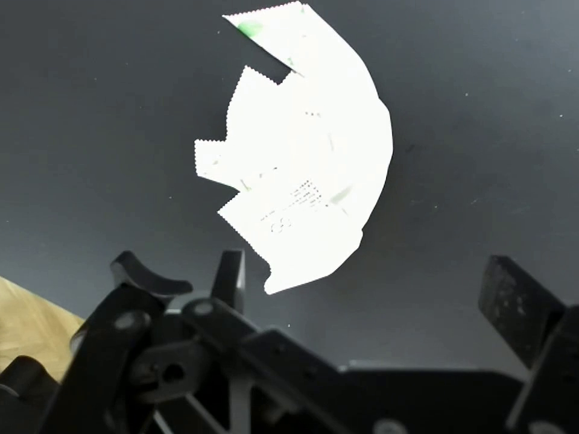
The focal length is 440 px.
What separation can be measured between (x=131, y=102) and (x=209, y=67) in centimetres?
7.3

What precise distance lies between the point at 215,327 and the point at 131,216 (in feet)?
1.072

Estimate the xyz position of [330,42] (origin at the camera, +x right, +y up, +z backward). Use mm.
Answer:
(28, 123, -312)

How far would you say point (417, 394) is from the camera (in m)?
0.088

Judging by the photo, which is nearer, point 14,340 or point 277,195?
point 277,195

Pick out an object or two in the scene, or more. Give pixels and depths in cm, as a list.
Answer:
- cloth (310, 150): 35.0 cm

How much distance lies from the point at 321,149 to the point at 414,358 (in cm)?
22.7

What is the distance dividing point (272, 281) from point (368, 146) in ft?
0.511

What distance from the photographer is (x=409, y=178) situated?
348mm

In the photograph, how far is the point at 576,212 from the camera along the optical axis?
338mm

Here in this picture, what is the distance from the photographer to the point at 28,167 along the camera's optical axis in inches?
15.77

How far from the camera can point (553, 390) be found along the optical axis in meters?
0.080

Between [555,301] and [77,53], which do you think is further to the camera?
[77,53]

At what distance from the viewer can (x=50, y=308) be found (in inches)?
61.47

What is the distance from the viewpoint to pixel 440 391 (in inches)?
3.53

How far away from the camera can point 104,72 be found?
34.8cm

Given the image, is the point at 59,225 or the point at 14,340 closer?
the point at 59,225

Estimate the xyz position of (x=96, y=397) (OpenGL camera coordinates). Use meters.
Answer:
(-0.036, -0.034, -0.082)
